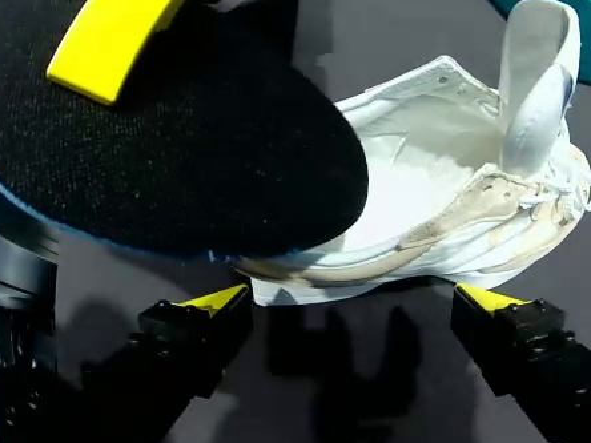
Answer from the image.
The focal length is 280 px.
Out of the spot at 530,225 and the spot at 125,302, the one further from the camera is the spot at 125,302.
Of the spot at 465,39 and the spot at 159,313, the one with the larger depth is the spot at 465,39.
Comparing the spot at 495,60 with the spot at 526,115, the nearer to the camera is the spot at 526,115.
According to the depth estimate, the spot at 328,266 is 11.2 cm from the camera.
